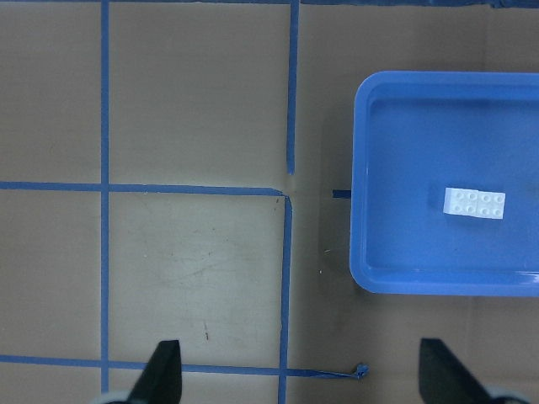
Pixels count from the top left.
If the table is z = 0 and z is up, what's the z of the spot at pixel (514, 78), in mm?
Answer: 34 mm.
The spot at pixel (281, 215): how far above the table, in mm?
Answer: 0 mm.
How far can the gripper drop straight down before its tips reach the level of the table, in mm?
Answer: 348 mm.
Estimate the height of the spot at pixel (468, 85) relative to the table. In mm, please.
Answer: 32 mm.
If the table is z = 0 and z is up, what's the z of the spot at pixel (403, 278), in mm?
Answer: 21 mm.
